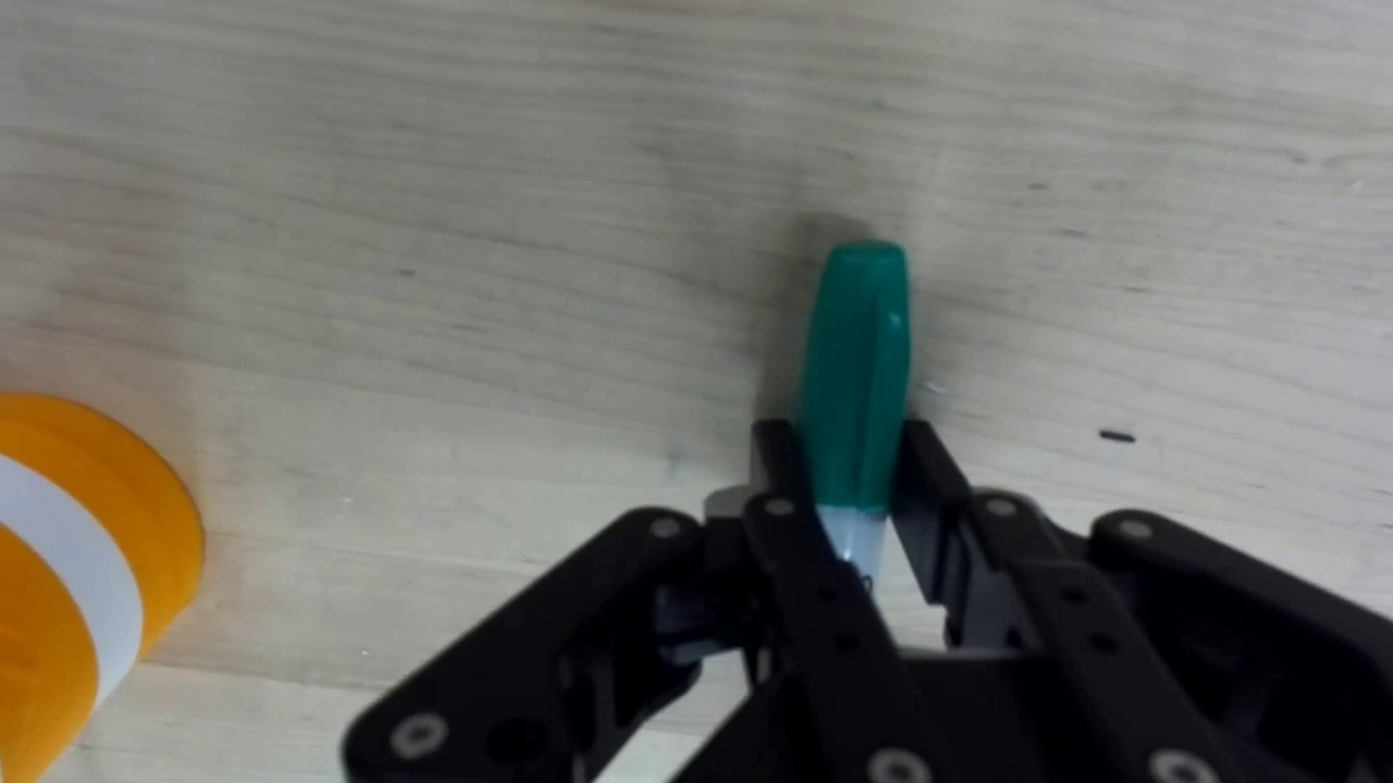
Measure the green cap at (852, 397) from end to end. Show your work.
True span ~ 5.1 cm
Edges: (838, 506), (873, 242)
Apparent span = sqrt((873 - 838)**2 + (506 - 242)**2) = 266 px
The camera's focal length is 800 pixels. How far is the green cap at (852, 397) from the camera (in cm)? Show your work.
Distance from the camera = focal length * true span / apparent span = 800 * 5.1 / 266 = 15.3 cm
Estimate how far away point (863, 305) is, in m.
0.145
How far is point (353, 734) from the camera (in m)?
0.080
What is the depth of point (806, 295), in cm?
16.1
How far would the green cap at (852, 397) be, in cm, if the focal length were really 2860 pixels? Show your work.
Distance from the camera = focal length * true span / apparent span = 2860 * 5.1 / 266 = 54.8 cm
